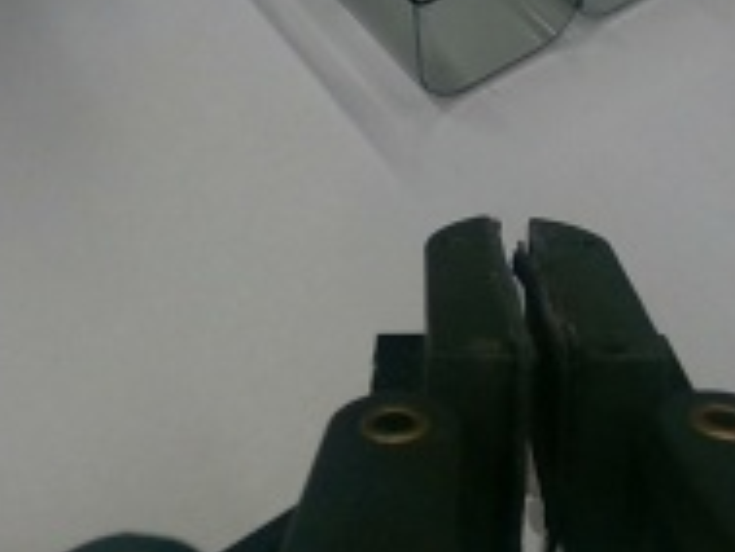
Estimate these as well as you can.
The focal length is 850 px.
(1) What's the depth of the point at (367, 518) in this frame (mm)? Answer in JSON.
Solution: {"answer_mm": 62}
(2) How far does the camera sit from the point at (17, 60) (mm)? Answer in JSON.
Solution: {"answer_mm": 294}
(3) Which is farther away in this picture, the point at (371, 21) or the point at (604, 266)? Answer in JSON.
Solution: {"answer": "point at (371, 21)"}
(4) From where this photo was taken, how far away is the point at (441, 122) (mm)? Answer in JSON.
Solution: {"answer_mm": 259}
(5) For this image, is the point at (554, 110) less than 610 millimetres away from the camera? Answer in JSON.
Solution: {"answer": true}
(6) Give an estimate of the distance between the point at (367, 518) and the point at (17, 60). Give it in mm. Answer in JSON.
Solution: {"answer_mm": 275}
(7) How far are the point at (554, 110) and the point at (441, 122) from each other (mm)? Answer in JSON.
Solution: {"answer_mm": 35}
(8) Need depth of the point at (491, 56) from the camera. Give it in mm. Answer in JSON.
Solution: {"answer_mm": 259}
